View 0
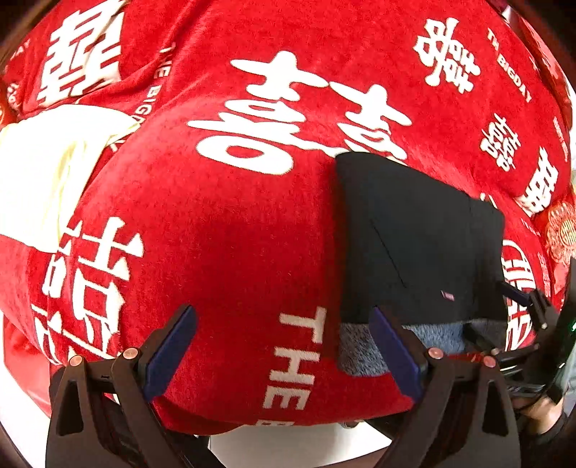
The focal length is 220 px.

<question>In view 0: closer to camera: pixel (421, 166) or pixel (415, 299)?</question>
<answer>Pixel (415, 299) is closer.</answer>
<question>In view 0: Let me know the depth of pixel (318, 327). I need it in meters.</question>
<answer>The depth is 0.178 meters.</answer>
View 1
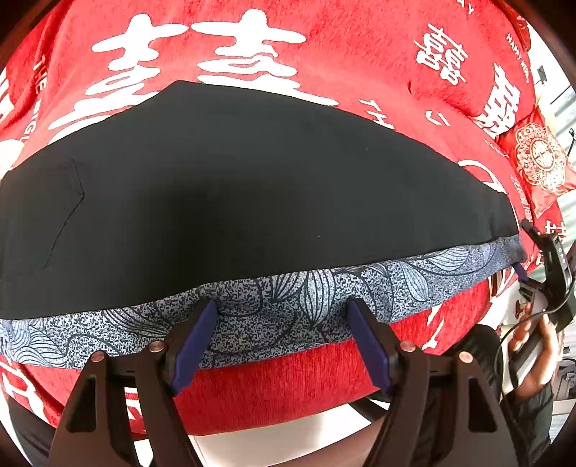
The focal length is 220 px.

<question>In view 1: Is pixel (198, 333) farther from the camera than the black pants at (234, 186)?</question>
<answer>No</answer>
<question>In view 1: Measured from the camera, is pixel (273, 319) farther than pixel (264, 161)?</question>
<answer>No</answer>
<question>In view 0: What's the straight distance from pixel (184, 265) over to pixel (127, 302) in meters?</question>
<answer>approx 0.065 meters</answer>
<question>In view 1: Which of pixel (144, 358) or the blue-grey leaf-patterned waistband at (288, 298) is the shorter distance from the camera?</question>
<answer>It looks like pixel (144, 358) is nearer.</answer>
